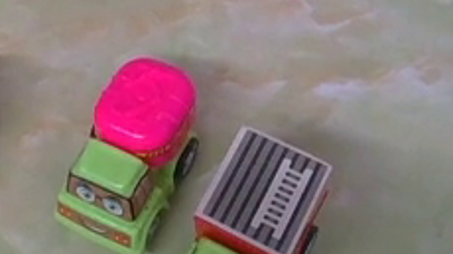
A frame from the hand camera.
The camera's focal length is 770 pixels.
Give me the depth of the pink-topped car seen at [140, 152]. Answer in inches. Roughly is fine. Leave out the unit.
8
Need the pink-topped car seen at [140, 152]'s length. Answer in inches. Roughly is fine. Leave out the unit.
2
